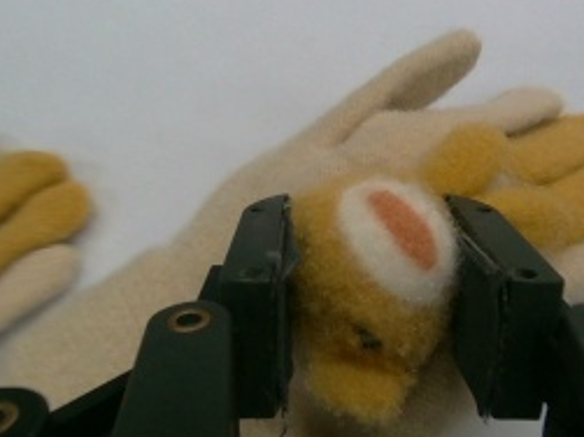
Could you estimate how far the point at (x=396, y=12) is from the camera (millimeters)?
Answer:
217mm
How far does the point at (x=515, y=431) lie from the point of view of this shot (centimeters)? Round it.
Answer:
12cm
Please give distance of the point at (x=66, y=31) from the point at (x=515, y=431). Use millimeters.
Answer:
228mm
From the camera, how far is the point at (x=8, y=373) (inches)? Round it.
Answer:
5in
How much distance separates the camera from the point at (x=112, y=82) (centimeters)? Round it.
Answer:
20cm
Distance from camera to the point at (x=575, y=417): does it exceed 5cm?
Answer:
yes
